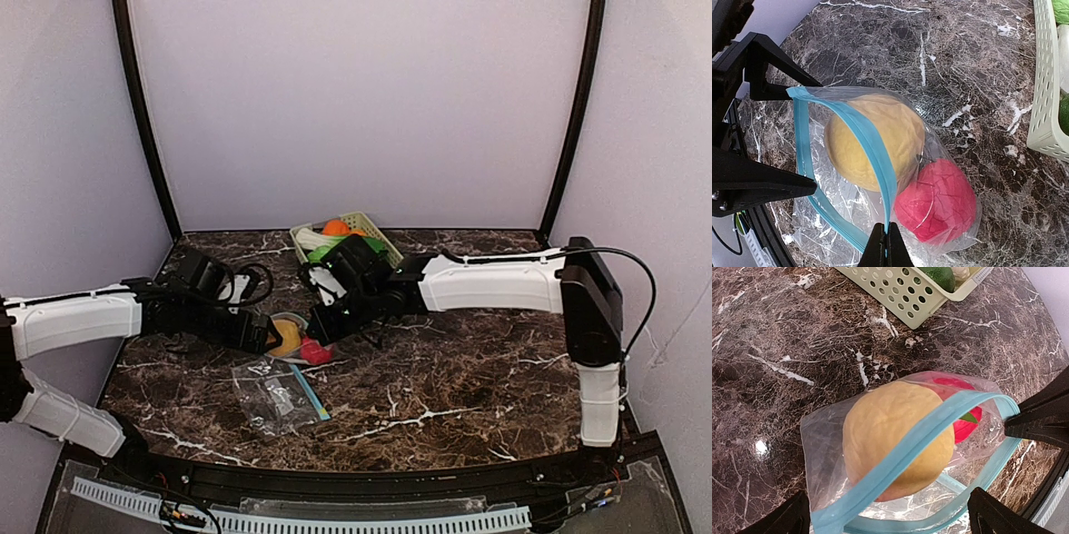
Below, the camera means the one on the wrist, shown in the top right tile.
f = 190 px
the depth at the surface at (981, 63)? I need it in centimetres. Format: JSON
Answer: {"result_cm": 19.6}
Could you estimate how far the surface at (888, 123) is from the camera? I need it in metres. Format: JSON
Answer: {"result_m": 0.117}
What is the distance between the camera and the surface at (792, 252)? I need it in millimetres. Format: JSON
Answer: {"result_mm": 239}
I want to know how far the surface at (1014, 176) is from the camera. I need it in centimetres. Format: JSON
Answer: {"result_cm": 15.9}
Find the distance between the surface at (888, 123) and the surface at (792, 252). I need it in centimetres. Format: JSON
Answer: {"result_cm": 27.4}
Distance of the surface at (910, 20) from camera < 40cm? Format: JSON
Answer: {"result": true}
